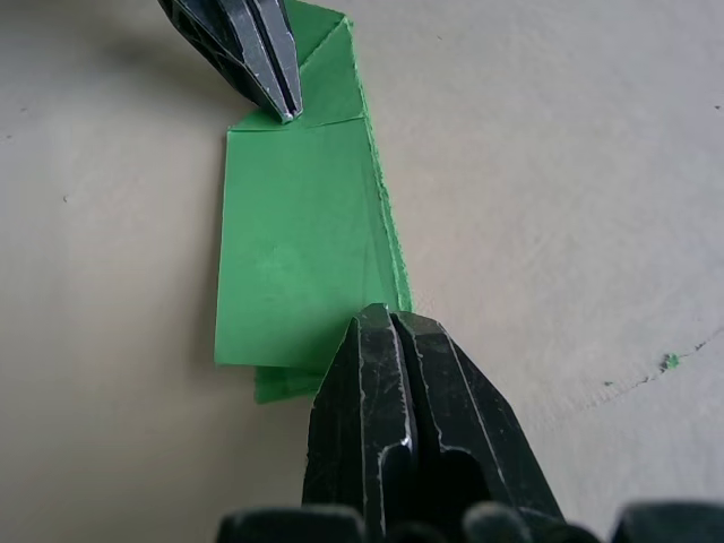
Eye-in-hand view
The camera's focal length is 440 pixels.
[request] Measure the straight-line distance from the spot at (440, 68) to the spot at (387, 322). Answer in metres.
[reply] ~0.088 m
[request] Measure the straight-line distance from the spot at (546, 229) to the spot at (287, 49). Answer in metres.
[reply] ~0.087 m
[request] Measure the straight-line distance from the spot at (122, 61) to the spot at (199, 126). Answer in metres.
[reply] ~0.042 m
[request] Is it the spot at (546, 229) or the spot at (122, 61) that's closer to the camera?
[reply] The spot at (546, 229) is closer to the camera.
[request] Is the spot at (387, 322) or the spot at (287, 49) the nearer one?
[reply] The spot at (387, 322), it seems.
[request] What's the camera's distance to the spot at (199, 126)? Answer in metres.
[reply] It's roughly 0.135 m from the lens.
